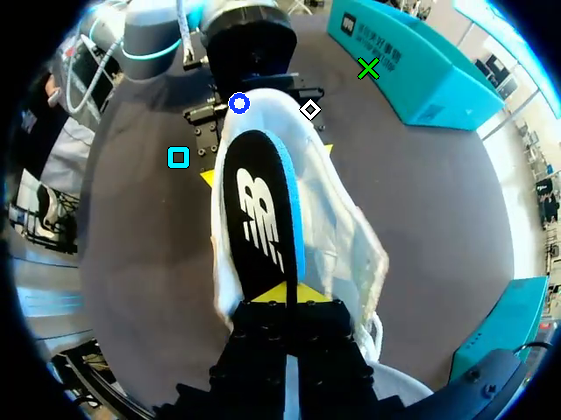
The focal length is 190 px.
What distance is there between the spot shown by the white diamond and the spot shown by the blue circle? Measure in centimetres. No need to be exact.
9 centimetres
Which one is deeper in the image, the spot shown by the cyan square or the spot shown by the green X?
the spot shown by the green X
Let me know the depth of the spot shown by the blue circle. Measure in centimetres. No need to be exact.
8 centimetres
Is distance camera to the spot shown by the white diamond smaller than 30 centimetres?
yes
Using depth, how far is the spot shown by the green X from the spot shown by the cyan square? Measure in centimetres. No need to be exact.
36 centimetres
